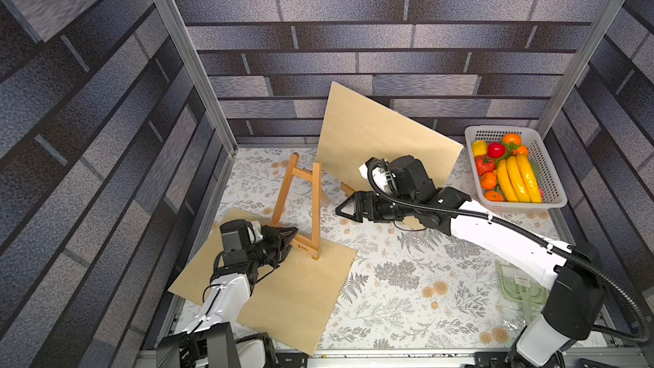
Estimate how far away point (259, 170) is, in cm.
116.2
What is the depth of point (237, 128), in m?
1.215
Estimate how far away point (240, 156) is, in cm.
120.3
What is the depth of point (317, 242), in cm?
83.8
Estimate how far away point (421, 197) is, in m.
0.614
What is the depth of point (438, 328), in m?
0.820
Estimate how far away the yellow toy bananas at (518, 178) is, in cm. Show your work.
Endpoints: (513, 155), (523, 202)
Physical size ≈ 15.5 cm
Size in pixels = √((523 - 513)² + (202 - 155)²) = 48 px
Focal length ≈ 310 px
Depth = focal length × physical size / size in pixels = 310 × 15.5 / 48 = 100.1 cm
